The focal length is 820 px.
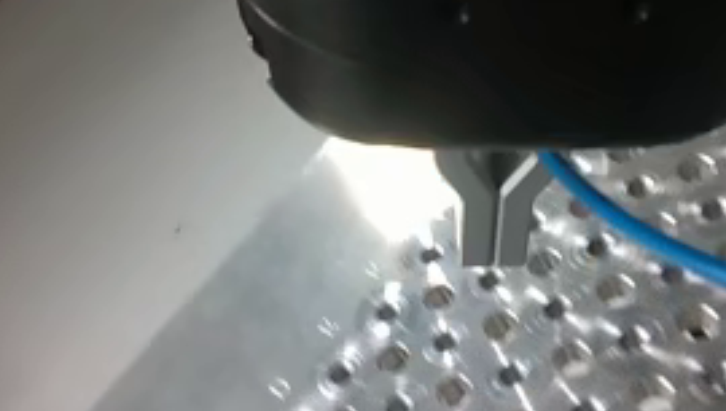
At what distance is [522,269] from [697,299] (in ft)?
0.141

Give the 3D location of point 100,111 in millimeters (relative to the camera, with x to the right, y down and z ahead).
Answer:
(-514, -185, 1665)

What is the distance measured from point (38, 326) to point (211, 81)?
20.73 inches

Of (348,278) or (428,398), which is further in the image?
(348,278)

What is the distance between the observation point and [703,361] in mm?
170

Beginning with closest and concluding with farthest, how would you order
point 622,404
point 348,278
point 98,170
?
point 622,404
point 348,278
point 98,170

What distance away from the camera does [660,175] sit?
0.204m

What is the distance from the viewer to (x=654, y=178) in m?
0.204

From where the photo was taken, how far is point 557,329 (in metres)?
0.189

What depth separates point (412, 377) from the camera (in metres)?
0.197

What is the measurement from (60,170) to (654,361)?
61.05 inches

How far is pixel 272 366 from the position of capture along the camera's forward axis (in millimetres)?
217

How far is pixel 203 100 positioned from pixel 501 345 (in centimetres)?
141.3

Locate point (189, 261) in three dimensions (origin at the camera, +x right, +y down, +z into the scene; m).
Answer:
(-0.267, 0.088, 1.289)

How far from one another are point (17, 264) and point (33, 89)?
51.4 centimetres

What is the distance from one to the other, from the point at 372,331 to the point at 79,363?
113.9 centimetres

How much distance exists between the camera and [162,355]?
235 mm

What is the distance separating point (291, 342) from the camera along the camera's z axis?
0.720 ft

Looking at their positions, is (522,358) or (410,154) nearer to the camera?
(522,358)

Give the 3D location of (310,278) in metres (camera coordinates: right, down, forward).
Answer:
(-0.015, 0.020, 0.231)

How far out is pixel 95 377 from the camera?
1220mm

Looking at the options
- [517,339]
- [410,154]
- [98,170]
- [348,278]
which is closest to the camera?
[517,339]

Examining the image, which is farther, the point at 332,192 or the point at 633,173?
the point at 332,192
